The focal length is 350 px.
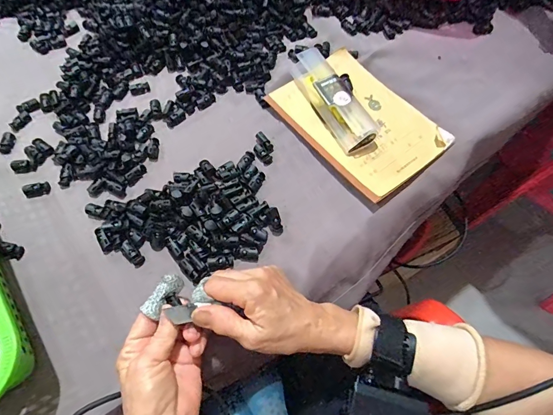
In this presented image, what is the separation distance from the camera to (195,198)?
15.67 inches

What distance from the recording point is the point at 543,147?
631 mm

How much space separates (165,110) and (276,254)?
0.830 feet

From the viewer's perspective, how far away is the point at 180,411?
0.920 feet

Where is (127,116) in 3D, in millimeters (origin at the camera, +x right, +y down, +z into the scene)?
(-197, -120, 459)

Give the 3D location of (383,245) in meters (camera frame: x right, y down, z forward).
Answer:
(0.131, 0.047, 0.424)

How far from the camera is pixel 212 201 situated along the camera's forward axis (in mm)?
400

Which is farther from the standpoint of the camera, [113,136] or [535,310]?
[535,310]

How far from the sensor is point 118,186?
40.7 cm

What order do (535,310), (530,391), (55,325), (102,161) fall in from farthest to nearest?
(535,310), (102,161), (55,325), (530,391)

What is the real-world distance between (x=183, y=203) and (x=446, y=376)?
0.311 metres

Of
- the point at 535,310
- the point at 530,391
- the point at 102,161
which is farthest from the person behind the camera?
the point at 535,310

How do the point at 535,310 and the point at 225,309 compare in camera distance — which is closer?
the point at 225,309

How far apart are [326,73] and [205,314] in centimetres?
32.9

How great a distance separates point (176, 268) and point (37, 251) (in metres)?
0.162

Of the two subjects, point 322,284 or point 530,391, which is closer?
point 530,391

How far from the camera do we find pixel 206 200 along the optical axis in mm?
401

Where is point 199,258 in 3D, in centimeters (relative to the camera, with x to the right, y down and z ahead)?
(-8.3, 5.5, 37.3)

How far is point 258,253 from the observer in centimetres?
38.1

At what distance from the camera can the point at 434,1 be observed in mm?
522

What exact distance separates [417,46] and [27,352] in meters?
0.604

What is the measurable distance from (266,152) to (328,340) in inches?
9.33

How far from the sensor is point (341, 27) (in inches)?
20.57
